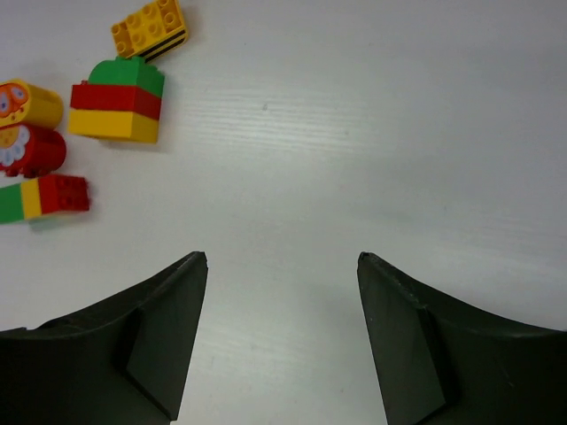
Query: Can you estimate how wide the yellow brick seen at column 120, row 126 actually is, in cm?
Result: 2.1cm
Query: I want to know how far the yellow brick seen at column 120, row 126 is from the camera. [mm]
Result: 260mm
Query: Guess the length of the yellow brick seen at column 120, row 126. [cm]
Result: 6.9cm
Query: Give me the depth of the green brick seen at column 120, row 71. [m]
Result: 0.261m
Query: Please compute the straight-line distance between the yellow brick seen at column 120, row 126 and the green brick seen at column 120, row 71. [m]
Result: 0.042m
